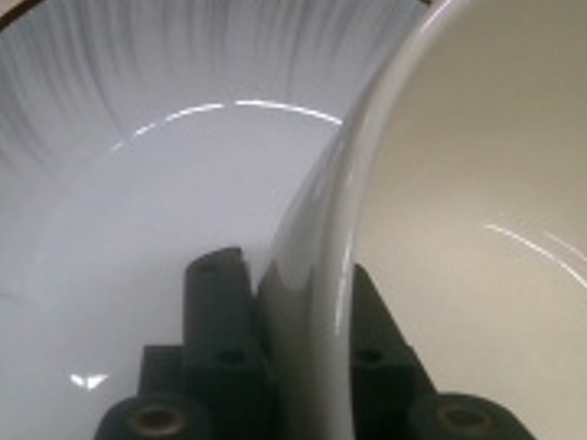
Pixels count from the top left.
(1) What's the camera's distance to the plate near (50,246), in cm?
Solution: 14
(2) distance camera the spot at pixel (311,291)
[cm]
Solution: 8
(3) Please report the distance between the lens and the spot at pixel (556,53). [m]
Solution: 0.12
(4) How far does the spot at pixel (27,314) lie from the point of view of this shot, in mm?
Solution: 131
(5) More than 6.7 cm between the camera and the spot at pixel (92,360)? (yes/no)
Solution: Yes
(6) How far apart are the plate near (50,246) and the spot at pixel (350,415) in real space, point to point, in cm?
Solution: 9
